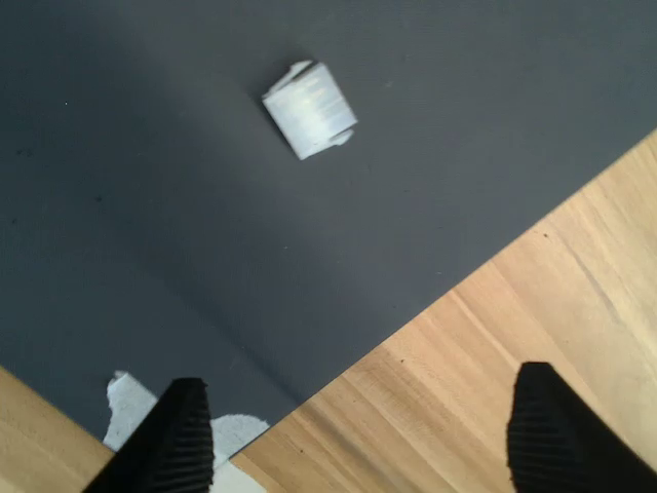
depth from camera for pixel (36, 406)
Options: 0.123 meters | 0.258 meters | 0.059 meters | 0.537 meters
0.258 meters
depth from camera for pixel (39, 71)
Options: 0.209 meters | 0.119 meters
0.209 meters
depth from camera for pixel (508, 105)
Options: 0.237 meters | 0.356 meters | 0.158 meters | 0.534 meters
0.237 meters
